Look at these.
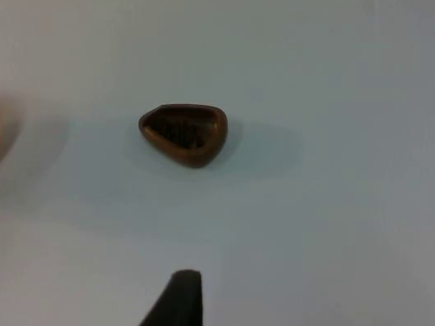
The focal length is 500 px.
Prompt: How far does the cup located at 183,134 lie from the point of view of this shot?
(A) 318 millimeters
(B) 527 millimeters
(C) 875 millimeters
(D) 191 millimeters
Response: (B)

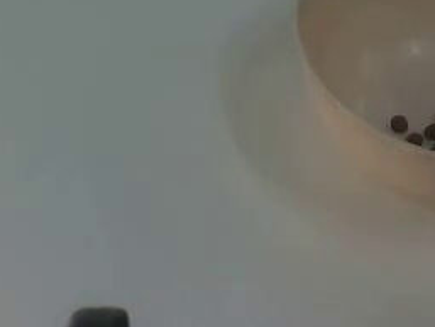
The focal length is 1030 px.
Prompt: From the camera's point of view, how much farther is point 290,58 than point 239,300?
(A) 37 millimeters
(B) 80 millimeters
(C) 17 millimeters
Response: (B)

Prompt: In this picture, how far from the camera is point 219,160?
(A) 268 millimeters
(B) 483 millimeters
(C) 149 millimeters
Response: (B)

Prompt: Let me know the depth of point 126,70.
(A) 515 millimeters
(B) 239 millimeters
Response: (A)

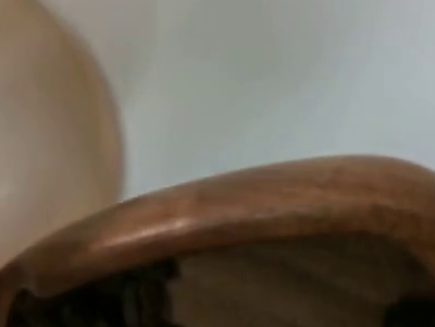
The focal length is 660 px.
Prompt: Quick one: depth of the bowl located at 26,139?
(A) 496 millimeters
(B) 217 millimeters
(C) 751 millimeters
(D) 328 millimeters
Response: (D)

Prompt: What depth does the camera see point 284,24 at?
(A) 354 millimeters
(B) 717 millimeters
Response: (A)

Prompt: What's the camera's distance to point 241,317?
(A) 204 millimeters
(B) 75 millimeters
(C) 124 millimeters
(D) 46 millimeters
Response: (C)

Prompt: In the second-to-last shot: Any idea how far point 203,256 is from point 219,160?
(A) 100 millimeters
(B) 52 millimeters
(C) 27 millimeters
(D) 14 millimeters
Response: (B)

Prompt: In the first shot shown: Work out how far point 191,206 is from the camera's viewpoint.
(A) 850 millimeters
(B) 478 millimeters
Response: (B)

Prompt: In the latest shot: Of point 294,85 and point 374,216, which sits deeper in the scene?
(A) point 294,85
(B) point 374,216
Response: (A)

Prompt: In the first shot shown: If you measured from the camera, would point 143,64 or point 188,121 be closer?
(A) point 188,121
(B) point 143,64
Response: (A)

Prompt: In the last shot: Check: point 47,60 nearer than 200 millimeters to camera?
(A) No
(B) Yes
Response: (A)

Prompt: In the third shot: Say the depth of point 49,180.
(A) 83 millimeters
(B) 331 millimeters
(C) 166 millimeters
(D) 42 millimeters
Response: (B)

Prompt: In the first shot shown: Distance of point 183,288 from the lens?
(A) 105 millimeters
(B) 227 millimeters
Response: (A)

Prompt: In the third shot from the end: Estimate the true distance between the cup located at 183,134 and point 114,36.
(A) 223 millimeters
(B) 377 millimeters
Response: (A)

